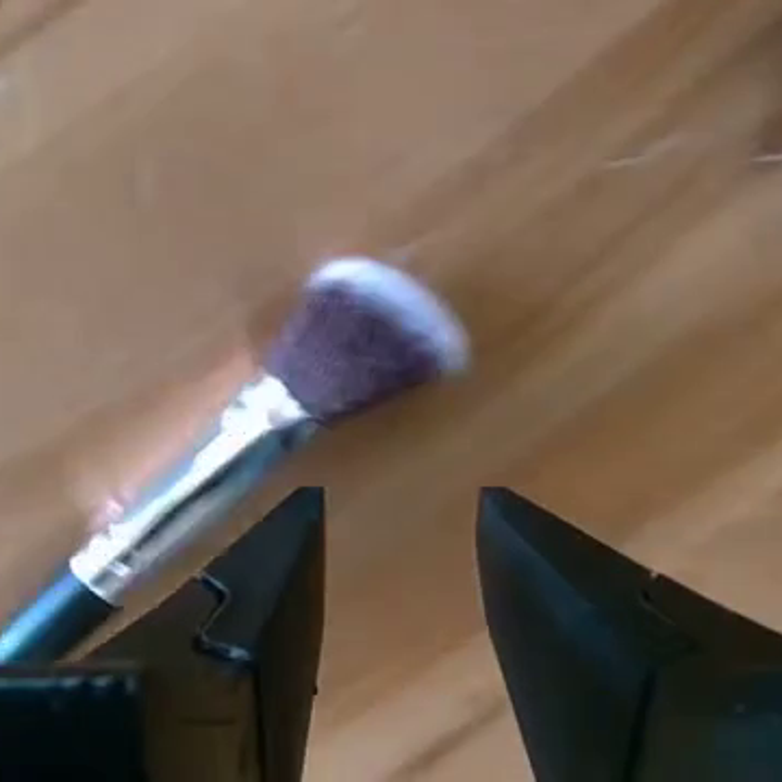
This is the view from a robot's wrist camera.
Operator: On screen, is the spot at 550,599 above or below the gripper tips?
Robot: below
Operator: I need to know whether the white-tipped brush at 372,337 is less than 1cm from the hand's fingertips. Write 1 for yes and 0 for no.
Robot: 0
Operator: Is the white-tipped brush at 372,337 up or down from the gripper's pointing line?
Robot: up
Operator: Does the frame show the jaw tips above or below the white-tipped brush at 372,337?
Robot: below
